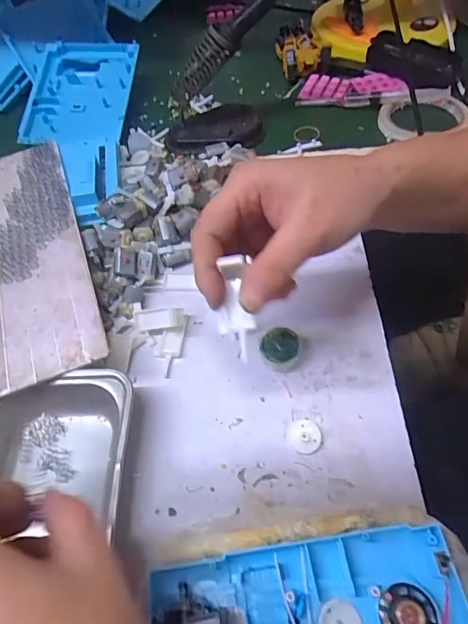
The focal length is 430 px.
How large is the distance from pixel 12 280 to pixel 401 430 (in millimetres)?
332

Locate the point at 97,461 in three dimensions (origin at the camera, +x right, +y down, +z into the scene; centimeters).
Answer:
(-10.1, 11.1, 31.9)

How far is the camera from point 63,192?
420mm

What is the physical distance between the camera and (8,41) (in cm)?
55.5

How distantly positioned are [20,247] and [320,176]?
0.917 ft

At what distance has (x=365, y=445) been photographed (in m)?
0.31

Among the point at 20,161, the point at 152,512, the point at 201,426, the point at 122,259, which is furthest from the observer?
the point at 20,161

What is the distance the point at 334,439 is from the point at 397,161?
0.632ft

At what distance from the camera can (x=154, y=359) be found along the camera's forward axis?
14.16 inches

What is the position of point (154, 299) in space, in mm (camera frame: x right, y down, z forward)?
(-74, -12, 395)

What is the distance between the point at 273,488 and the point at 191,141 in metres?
0.38

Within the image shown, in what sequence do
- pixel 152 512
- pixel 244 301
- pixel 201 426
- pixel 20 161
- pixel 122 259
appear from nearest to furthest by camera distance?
pixel 244 301 → pixel 152 512 → pixel 201 426 → pixel 122 259 → pixel 20 161

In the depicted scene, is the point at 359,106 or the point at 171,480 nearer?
the point at 171,480

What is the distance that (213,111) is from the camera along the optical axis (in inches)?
20.57

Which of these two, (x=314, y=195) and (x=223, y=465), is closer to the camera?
(x=314, y=195)

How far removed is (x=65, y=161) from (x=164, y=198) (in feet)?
0.42

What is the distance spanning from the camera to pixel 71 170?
437mm

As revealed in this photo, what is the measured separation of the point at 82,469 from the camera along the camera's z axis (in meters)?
0.32

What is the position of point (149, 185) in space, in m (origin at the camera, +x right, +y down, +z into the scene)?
(-0.085, -0.126, 0.421)

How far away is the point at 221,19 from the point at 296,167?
61.3cm

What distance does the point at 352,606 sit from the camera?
0.24m

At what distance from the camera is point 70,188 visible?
0.42 m

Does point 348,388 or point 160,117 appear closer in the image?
point 348,388
